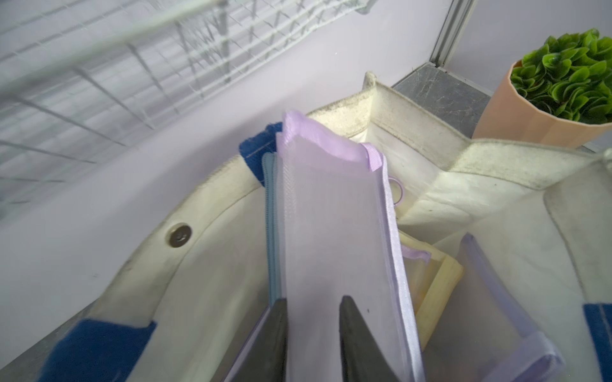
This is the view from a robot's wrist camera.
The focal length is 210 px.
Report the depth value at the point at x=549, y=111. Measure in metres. 0.273 metres
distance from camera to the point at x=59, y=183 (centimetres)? 20.7 centimetres
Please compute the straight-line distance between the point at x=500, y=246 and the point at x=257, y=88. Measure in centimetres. 28.7 centimetres
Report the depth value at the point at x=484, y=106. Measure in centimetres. 42.9 centimetres
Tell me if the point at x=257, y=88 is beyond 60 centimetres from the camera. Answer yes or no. no
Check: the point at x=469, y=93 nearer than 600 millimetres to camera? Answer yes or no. yes
